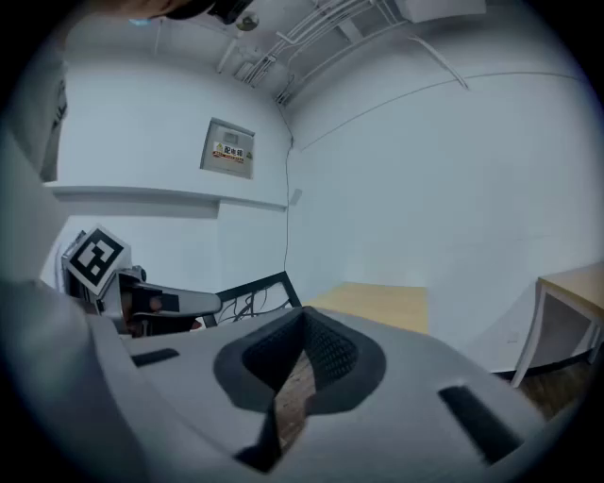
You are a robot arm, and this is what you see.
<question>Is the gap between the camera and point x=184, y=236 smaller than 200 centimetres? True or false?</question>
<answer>True</answer>
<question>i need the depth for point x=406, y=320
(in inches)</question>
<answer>16.8 inches</answer>
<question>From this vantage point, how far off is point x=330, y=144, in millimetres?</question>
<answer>1172 millimetres</answer>
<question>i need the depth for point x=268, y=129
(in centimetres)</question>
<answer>132.4 centimetres</answer>
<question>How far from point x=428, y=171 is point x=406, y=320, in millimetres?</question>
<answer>858 millimetres</answer>
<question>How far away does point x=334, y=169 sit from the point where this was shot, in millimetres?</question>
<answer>1156 millimetres</answer>
